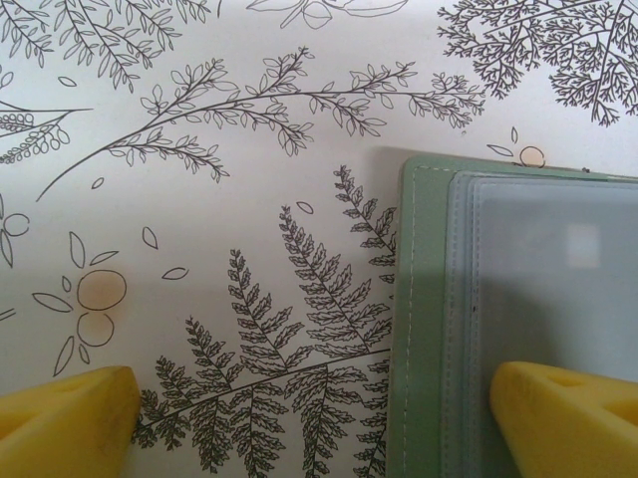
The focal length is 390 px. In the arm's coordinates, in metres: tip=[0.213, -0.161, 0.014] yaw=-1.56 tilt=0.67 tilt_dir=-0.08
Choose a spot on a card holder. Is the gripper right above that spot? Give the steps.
Card holder: pixel (424, 330)
Going straight down, the gripper lands at: (328, 378)
Gap right in the image ≈ 0.023 m
Gap up in the image ≈ 0.012 m
Image right, in the arm's axes = (cos(yaw), sin(yaw)) = (cos(-1.56), sin(-1.56)) = (0.011, -1.000)
Image up, in the arm's axes = (-sin(yaw), cos(yaw)) = (1.000, 0.011)
Move = gap right × image right + gap up × image up = 0.023 × (0.011, -1.000) + 0.012 × (1.000, 0.011) = (0.012, -0.023) m
New position = tip + move = (0.213, -0.161) + (0.012, -0.023) = (0.225, -0.184) m
Distance to move = √(0.012² + (-0.023)²) = 0.026 m
Lined up (within 0.02 m)? 0.026 ≥ 0.02, so no
